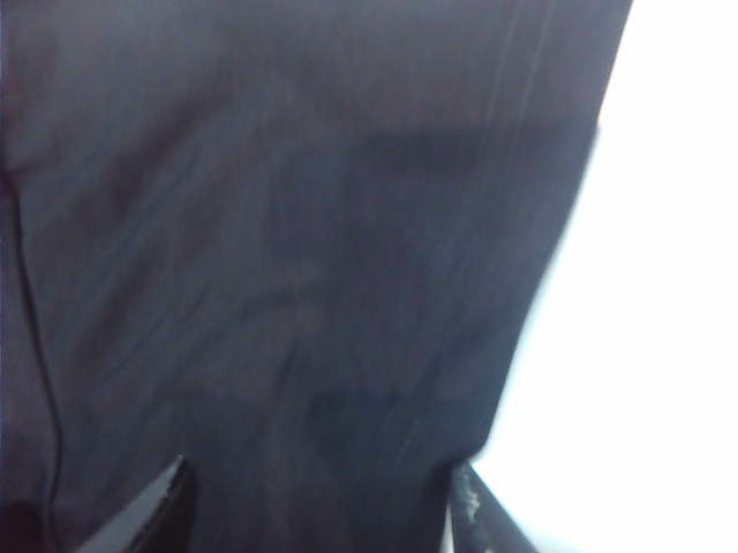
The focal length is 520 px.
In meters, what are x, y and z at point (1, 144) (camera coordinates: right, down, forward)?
(-0.138, -0.048, 0.193)

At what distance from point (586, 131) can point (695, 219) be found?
0.025 meters

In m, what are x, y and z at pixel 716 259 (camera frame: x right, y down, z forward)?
(0.059, -0.003, 0.091)

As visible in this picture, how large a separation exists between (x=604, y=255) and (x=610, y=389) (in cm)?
2.5

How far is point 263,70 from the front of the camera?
0.137 meters

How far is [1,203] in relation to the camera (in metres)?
0.193

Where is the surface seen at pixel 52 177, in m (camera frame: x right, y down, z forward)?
(-0.110, -0.033, 0.179)

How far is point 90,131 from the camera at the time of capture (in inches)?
6.65

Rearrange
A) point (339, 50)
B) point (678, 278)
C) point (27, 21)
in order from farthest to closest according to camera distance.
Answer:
point (27, 21) → point (339, 50) → point (678, 278)

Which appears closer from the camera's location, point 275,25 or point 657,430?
point 657,430

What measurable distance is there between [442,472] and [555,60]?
8.8 centimetres

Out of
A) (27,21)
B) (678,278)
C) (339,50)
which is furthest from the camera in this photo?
(27,21)

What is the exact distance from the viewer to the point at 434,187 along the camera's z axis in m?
0.116

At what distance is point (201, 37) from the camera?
14.6 centimetres

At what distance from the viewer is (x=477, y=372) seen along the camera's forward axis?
4.34 inches

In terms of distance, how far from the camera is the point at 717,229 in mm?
91

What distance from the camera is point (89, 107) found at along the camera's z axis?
17.0 cm

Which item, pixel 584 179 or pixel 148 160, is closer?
pixel 584 179

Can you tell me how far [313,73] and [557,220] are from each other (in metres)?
0.070

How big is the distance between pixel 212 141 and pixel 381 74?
0.053m

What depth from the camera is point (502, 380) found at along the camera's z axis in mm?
108

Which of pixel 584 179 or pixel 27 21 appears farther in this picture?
pixel 27 21
